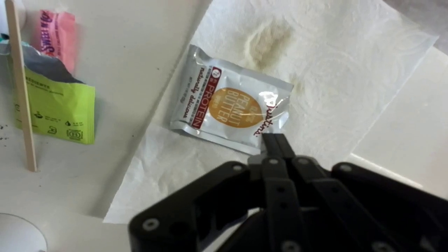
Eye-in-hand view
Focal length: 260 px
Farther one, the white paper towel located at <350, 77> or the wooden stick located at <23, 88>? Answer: The white paper towel
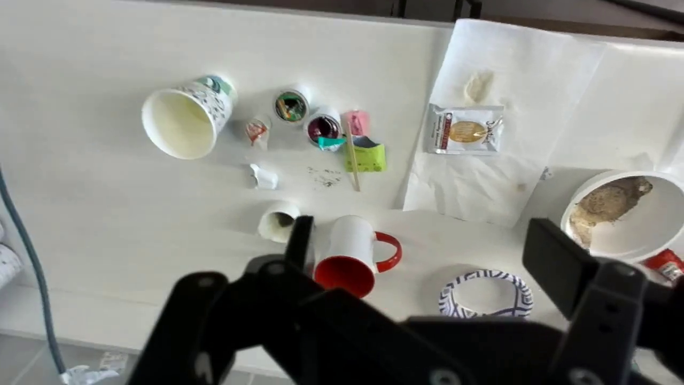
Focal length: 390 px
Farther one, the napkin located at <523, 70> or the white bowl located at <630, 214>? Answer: The white bowl
